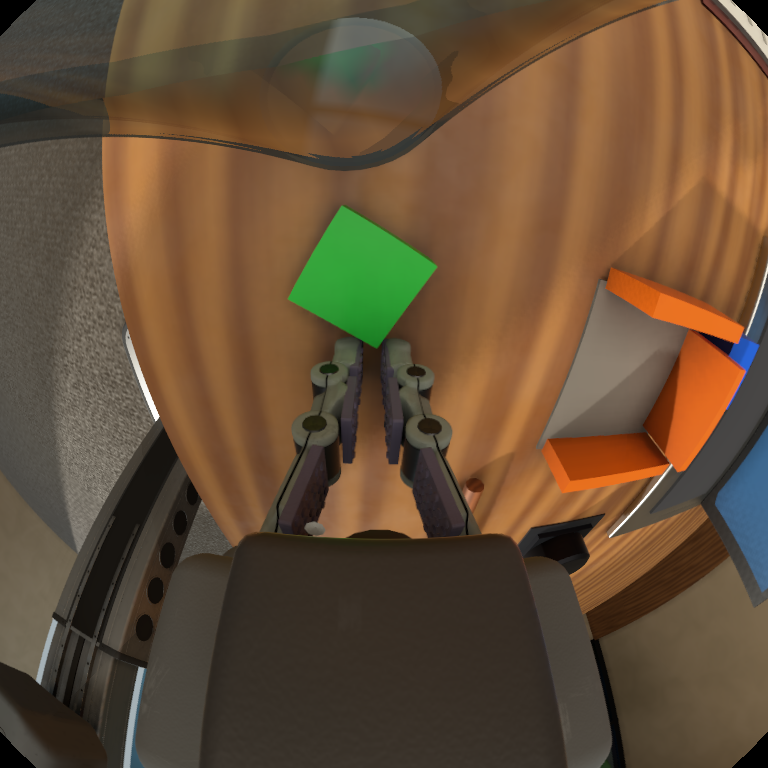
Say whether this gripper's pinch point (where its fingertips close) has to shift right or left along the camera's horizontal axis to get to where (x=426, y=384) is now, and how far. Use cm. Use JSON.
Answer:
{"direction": "right", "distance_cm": 2.2}

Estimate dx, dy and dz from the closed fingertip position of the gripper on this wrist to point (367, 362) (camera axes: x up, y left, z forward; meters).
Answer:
(0.008, 0.003, 0.016)

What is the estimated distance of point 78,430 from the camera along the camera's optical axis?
1.199 meters

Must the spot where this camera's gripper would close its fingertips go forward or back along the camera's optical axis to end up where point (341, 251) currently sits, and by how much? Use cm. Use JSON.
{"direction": "back", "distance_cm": 2.8}

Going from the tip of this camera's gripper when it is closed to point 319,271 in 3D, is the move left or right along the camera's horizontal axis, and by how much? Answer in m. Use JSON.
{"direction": "left", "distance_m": 0.020}

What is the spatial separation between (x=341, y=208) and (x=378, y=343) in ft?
0.193

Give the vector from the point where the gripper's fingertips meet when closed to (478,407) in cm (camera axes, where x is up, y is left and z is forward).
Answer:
(-1.7, -6.0, 3.5)

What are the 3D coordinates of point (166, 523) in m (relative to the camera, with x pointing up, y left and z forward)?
(-0.288, 0.449, 0.490)

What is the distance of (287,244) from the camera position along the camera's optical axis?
122 millimetres

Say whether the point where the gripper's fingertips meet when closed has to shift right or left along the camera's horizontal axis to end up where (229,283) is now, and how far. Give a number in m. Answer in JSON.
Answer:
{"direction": "left", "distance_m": 0.067}

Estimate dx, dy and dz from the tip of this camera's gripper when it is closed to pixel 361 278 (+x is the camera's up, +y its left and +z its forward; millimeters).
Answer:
(39, 4, -22)

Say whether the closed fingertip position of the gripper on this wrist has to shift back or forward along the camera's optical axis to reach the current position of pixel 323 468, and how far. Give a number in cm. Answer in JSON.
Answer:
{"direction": "back", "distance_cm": 5.2}

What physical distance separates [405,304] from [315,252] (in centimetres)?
4.2

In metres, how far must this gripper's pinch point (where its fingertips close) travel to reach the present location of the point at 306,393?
0.046

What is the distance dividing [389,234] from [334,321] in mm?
43

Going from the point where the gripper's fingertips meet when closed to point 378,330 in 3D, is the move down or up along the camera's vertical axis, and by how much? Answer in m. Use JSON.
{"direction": "up", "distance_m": 0.020}

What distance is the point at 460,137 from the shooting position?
0.097 meters

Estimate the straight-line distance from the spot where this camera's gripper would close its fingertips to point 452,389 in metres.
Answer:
0.051

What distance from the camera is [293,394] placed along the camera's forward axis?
0.166m

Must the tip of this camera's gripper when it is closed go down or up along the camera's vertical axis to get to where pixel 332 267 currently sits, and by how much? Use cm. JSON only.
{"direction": "up", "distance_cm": 4.2}
